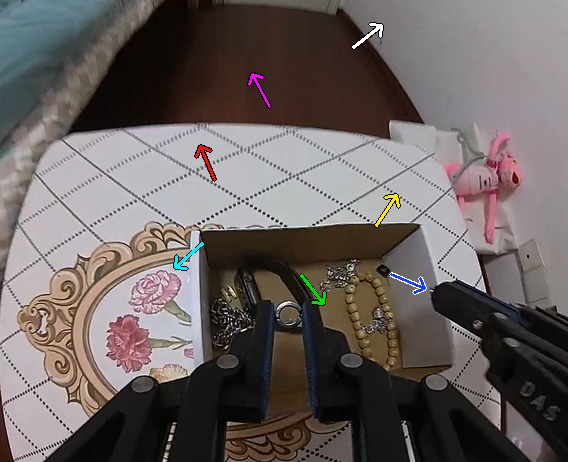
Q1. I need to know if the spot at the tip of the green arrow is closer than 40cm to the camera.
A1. Yes

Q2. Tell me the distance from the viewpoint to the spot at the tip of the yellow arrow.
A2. 30.8cm

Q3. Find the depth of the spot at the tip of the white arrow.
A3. 115.8cm

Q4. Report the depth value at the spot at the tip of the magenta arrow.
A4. 105.3cm

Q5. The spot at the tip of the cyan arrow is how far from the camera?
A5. 22.7cm

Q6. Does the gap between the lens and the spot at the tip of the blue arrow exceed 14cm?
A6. Yes

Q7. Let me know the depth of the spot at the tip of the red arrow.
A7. 28.8cm

